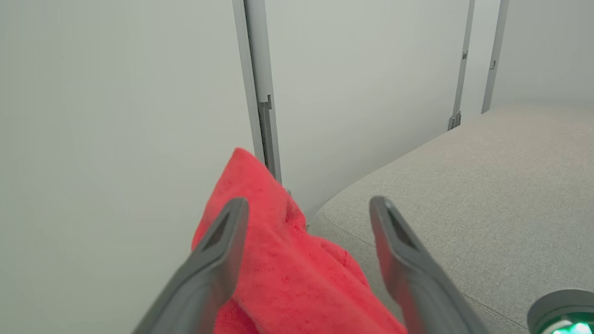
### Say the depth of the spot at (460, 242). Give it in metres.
0.442 metres.

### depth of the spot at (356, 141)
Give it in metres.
1.044 metres.

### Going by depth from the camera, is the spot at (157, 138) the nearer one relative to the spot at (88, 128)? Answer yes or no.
No.

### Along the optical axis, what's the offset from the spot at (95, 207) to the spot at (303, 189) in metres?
0.369 metres.

